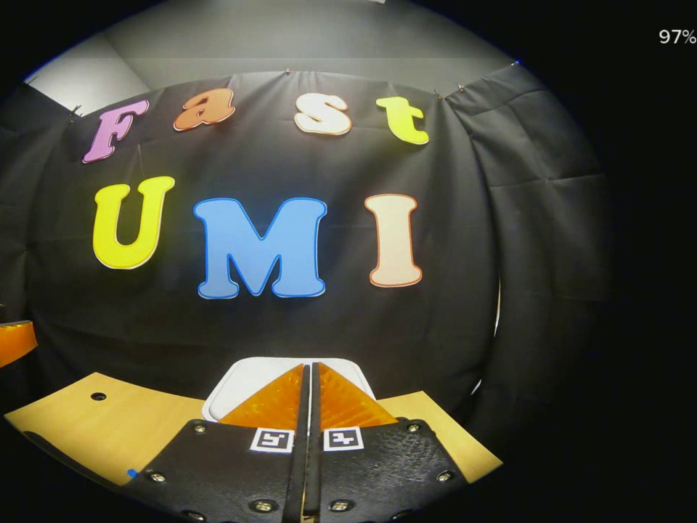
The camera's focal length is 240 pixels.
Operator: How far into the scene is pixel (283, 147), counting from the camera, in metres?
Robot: Close to 0.58 metres.
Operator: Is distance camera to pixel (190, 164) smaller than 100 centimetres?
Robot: yes
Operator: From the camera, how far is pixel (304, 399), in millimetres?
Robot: It's 94 millimetres away.
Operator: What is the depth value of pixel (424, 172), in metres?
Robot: The depth is 0.70 metres.
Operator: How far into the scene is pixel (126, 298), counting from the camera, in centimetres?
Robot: Somewhere near 40 centimetres.
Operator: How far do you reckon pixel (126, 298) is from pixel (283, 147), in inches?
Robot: I'd say 26 inches.
